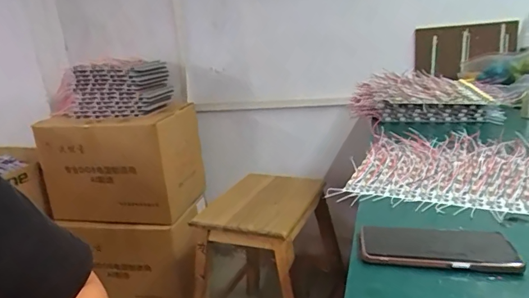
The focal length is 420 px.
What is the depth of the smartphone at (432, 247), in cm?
47.2
